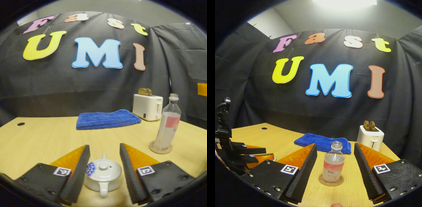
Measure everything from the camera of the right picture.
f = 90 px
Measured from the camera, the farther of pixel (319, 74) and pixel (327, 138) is pixel (319, 74).
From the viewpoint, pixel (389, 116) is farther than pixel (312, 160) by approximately forty-two centimetres.
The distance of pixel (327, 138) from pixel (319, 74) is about fifty-three centimetres.
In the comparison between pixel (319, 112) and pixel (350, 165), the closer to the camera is pixel (350, 165).
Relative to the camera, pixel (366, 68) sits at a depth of fifty-nine centimetres.
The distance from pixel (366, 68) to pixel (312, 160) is seventy-three centimetres.
